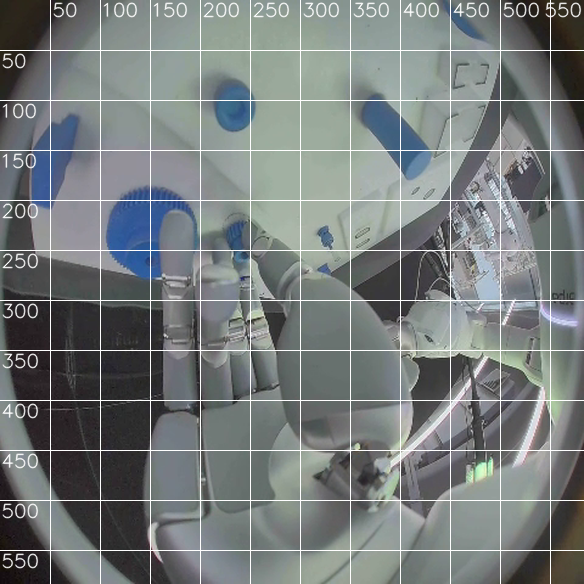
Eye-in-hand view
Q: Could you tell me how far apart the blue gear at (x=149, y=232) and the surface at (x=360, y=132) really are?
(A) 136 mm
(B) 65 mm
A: A
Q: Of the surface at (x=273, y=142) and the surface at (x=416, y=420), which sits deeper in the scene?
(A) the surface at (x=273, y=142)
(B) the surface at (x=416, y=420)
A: B
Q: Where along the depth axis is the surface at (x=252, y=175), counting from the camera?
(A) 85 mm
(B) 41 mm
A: A
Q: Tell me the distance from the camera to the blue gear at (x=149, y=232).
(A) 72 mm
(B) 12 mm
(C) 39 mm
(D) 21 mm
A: A
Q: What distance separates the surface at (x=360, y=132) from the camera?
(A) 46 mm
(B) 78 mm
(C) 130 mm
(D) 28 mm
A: B
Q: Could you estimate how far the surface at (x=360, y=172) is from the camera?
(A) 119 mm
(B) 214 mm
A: A
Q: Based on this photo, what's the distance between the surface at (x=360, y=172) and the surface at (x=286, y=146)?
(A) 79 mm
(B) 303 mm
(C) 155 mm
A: A
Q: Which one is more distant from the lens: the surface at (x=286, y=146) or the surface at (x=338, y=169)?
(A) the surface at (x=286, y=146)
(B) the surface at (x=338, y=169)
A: B
